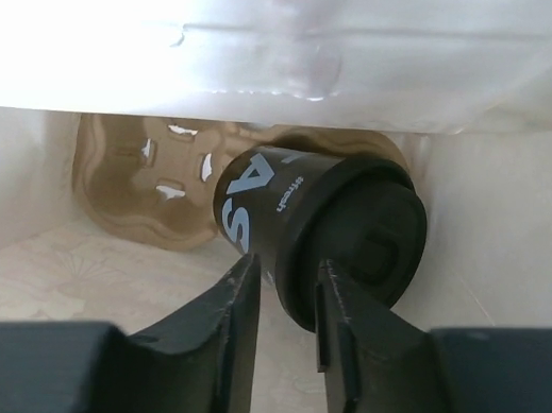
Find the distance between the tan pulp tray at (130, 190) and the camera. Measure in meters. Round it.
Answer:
0.21
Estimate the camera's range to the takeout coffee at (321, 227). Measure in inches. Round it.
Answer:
5
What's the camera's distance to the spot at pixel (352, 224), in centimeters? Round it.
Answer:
12
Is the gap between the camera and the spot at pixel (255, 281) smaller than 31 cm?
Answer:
yes
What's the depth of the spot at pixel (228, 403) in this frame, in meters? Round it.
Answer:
0.08
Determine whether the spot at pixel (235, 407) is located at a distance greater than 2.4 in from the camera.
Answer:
yes
